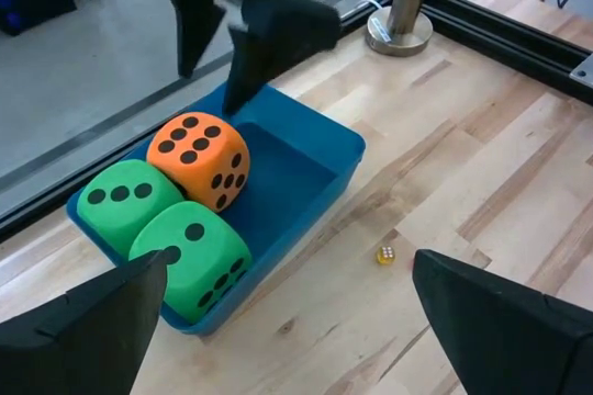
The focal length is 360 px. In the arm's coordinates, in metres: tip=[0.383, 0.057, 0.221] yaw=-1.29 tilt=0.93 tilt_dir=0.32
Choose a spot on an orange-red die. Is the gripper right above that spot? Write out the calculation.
Orange-red die: pixel (200, 161)
Going straight down, the gripper lands at: (288, 373)
Gap right in the image: about -0.075 m
Gap up in the image: about 0.170 m
Image right, in the arm's axes = (cos(yaw), sin(yaw)) = (cos(-1.29), sin(-1.29)) = (0.277, -0.961)
Image up, in the arm's axes = (-sin(yaw), cos(yaw)) = (0.961, 0.277)
Move = gap right * image right + gap up * image up = -0.075 * (0.277, -0.961) + 0.170 * (0.961, 0.277) = (0.143, 0.119) m
Goal = tip + move = (0.383, 0.057) + (0.143, 0.119) = (0.526, 0.176) m
Length of the move = sqrt(0.143^2 + 0.119^2) = 0.186 m
Lined up (within 0.02 m)? 0.186 >= 0.02, so no
